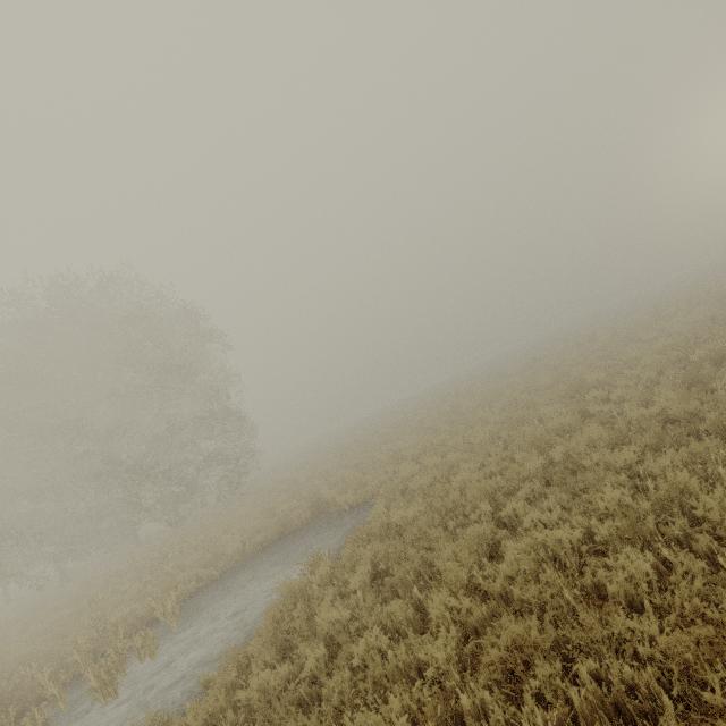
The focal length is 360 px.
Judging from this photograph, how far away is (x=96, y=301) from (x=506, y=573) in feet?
93.0

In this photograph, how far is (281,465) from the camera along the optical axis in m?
34.2

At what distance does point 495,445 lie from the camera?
440 inches

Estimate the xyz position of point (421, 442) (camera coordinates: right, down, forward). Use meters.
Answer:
(2.60, 3.55, 16.12)

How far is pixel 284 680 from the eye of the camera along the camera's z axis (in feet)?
16.1

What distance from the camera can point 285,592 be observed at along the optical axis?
6.71m

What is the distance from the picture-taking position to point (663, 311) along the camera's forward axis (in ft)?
69.9

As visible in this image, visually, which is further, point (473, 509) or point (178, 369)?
point (178, 369)

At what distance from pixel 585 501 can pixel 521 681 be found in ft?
10.8

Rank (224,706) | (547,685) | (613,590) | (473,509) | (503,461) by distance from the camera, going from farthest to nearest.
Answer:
(503,461) → (473,509) → (224,706) → (613,590) → (547,685)

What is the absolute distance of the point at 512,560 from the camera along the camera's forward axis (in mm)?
5227

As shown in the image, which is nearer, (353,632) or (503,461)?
(353,632)

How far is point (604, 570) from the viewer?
13.8 ft

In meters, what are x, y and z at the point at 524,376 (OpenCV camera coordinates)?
(9.67, 0.78, 21.72)

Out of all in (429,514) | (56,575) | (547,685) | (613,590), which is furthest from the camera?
(56,575)

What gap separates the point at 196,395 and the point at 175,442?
3.18 meters

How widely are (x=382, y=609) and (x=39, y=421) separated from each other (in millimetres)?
22170

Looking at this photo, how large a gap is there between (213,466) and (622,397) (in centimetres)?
2128

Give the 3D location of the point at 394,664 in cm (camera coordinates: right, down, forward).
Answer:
(35, 341, 411)

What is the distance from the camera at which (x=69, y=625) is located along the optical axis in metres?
11.8

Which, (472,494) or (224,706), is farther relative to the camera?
(472,494)

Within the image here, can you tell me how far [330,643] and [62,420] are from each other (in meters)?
22.1
